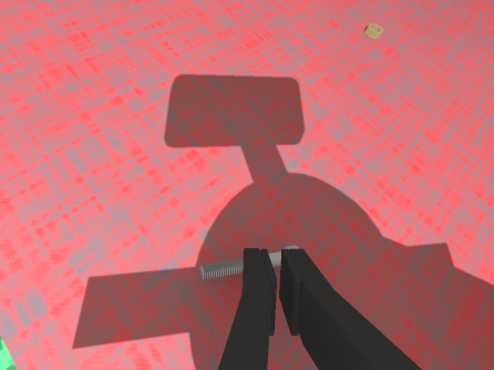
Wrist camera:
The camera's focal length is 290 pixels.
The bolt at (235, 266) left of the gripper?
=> yes
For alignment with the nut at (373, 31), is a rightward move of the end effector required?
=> yes
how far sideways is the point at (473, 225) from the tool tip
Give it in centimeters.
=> It's 10.2 centimeters right.
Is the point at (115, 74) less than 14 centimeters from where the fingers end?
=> yes
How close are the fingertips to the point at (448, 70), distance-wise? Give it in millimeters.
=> approx 196 millimeters
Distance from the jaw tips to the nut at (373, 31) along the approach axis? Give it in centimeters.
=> 11.4 centimeters from the fingertips.
